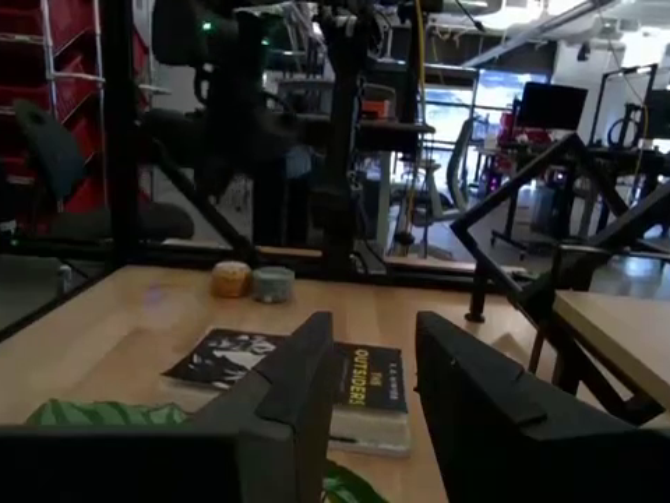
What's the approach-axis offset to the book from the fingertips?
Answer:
Approximately 0.203 m.
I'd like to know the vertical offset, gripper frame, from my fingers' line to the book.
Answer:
Down by 0.197 m.
